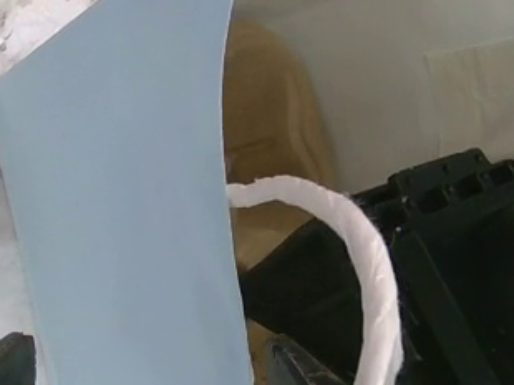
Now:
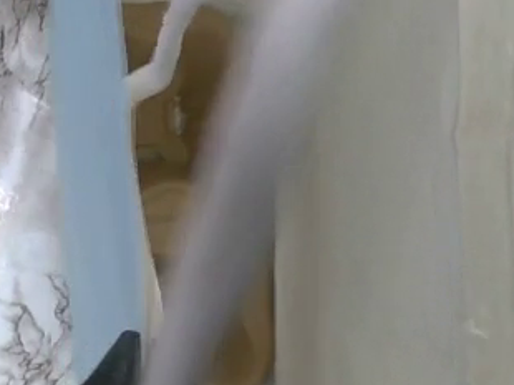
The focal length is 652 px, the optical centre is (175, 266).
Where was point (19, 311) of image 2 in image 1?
out of view
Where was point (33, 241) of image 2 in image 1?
out of view
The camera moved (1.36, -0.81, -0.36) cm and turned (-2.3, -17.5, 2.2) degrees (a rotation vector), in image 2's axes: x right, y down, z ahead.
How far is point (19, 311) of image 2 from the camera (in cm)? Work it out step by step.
Match in image 1: out of view, so can't triangulate
Depth by eye ≈ 39.2 cm
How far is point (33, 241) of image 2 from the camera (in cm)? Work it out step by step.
Match in image 1: out of view, so can't triangulate
Depth by eye ≈ 38.9 cm
